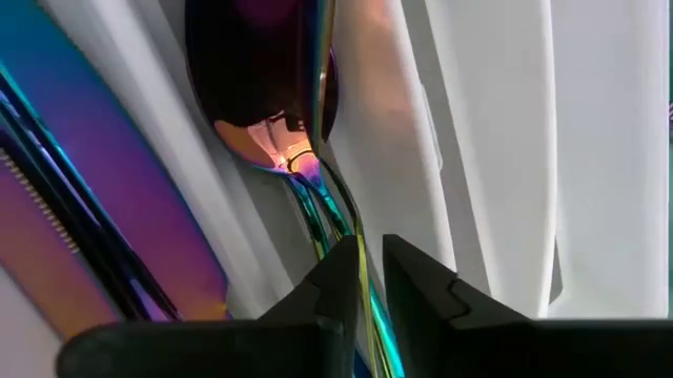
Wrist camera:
What's the distance between point [103, 164] and point [496, 245] (mm)?
=> roughly 185 mm
Point [103, 164] is it farther from camera than point [246, 296]? Yes or no?
=> no
Estimate the camera's range to point [496, 245]. I need it in mm.
=> roughly 190 mm
Point [135, 179] is how far from the camera (mm)?
=> roughly 93 mm
Compute the depth of point [123, 196] in camera coordinates. I need it in mm.
=> roughly 91 mm
Which is nearer in depth, point [85, 293] or point [614, 231]?
=> point [85, 293]
Find the real distance, not the image one, between point [135, 179] and point [85, 293]. I need it in mm.
=> roughly 33 mm
